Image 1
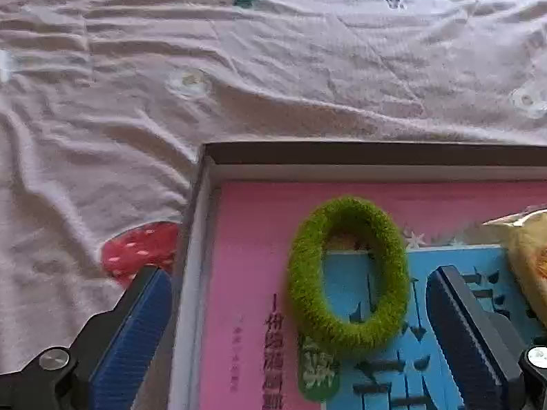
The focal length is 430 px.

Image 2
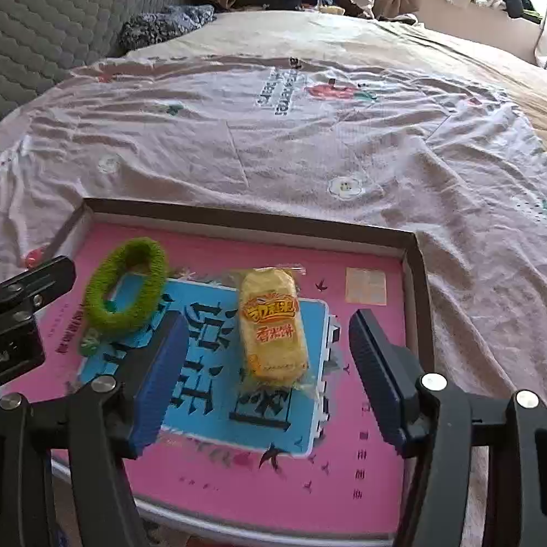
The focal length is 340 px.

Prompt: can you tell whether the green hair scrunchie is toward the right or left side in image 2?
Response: left

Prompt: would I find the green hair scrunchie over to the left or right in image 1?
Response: right

